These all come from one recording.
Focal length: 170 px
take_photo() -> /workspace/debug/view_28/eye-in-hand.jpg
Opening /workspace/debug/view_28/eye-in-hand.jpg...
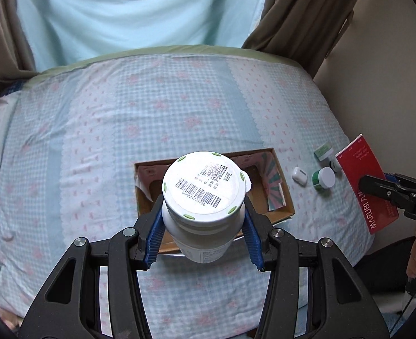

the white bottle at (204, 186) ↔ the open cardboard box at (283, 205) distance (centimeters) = 35.7
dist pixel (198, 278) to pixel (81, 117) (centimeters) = 55.8
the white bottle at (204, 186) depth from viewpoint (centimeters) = 7.4
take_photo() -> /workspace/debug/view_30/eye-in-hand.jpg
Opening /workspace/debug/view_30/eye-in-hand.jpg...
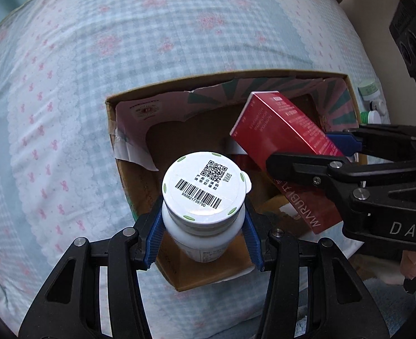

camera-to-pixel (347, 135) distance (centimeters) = 9.9
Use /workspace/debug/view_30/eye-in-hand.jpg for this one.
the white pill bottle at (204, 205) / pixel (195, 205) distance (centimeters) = 0.4
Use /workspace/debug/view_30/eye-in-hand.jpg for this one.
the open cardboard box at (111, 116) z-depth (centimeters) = 10.7
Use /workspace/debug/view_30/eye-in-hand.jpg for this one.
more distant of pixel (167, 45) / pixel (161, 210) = pixel (167, 45)
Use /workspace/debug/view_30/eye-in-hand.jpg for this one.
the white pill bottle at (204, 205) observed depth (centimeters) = 6.9
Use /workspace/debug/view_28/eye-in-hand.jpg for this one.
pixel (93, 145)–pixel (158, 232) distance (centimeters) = 43.8
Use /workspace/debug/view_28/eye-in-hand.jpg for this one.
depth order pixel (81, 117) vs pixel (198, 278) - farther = pixel (81, 117)
